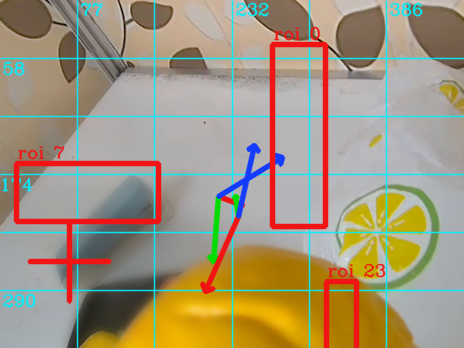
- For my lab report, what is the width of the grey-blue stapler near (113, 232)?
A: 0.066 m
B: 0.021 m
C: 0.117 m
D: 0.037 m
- A: 0.066 m
